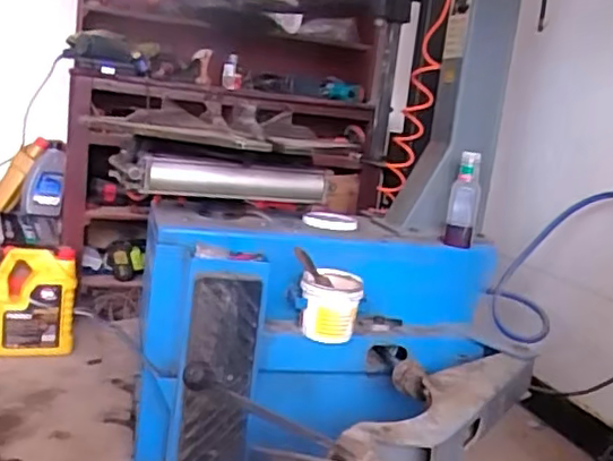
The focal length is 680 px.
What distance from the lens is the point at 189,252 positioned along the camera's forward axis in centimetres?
132.4

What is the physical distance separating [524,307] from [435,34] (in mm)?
737

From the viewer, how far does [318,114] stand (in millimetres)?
2383

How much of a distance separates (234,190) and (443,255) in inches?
18.70

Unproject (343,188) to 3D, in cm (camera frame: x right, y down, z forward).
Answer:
(13.3, -15.1, 245.1)

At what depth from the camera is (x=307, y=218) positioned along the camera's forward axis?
152.0 cm

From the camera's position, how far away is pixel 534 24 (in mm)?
1893

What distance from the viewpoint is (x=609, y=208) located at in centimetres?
170.4

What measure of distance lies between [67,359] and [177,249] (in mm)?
775

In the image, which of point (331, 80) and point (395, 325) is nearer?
point (395, 325)

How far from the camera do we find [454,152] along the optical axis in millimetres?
1690

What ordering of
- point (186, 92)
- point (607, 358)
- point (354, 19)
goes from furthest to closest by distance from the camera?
1. point (354, 19)
2. point (186, 92)
3. point (607, 358)

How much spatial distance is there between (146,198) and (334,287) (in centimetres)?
106.1

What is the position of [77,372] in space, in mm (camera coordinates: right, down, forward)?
(-634, 391, 1873)

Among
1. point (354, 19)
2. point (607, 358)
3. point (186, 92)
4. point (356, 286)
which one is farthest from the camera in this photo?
point (354, 19)

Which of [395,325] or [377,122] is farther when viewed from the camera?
[377,122]

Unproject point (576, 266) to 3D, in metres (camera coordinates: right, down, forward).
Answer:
(0.754, 0.101, 1.900)

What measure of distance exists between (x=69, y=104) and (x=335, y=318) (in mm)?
1279

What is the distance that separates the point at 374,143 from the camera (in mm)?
2380

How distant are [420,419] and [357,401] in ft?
1.344

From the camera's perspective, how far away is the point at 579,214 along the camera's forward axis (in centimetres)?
178.1

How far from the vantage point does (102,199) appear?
2224mm

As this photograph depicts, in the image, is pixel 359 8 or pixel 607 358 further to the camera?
pixel 359 8
